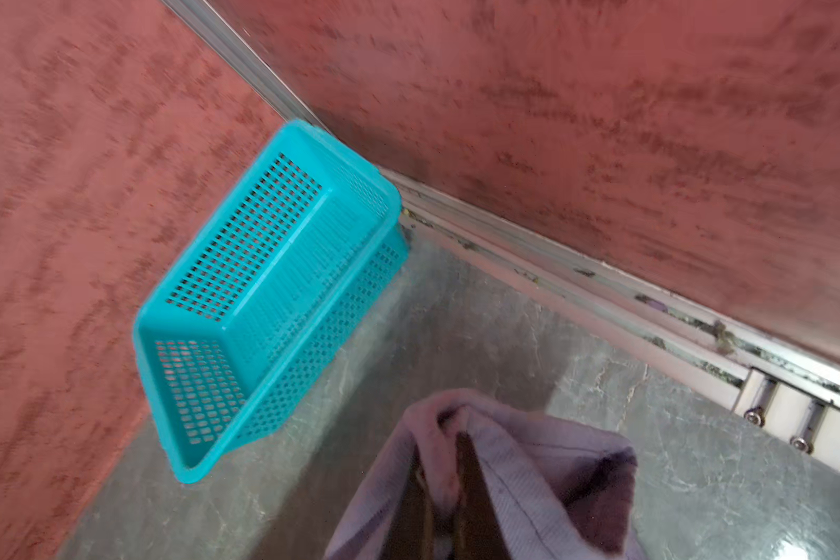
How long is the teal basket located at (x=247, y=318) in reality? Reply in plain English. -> Estimated 35.7 centimetres.
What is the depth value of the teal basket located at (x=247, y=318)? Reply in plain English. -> Estimated at 53.7 centimetres.
